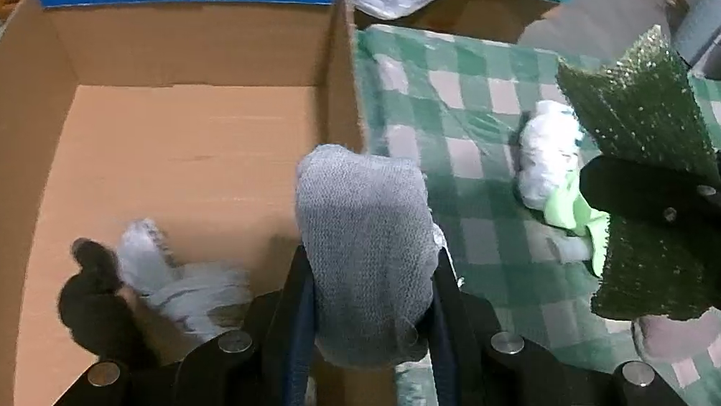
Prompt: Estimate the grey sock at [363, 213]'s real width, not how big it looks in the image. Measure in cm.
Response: 3.1 cm.

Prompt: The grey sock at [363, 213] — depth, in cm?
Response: 10.8 cm.

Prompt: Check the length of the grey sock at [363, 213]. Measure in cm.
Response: 5.7 cm.

